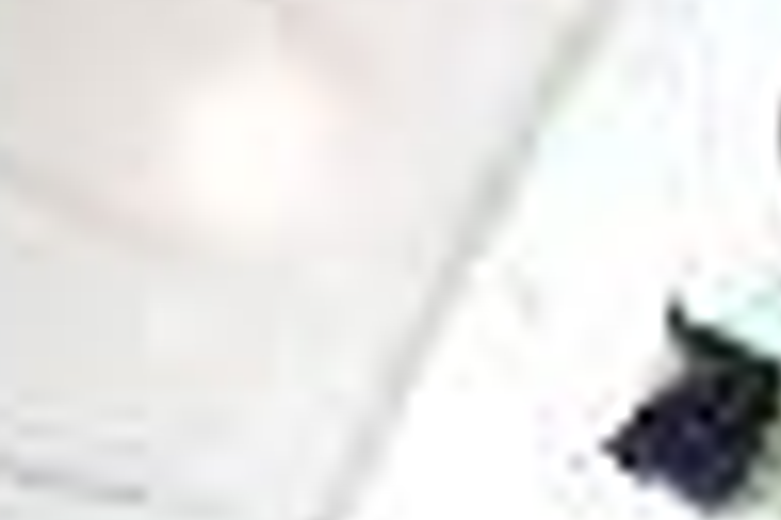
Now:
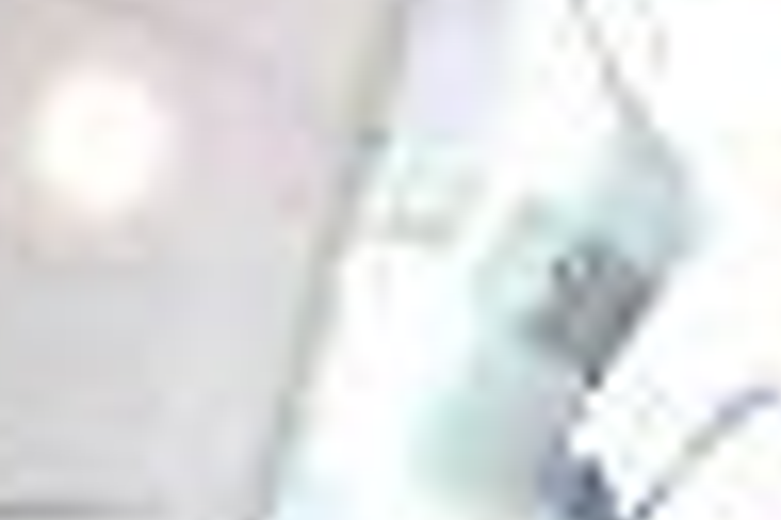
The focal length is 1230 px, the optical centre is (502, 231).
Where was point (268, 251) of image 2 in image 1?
[379, 294]
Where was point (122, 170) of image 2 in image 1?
[261, 178]
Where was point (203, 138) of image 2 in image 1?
[343, 160]
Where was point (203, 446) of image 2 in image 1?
[284, 460]
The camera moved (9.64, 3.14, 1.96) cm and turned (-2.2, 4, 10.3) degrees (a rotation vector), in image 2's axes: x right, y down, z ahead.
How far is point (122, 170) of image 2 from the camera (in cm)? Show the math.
Same point in image 1: (261, 178)
Lens distortion: too large to triangulate
Depth ≈ 286.2 cm
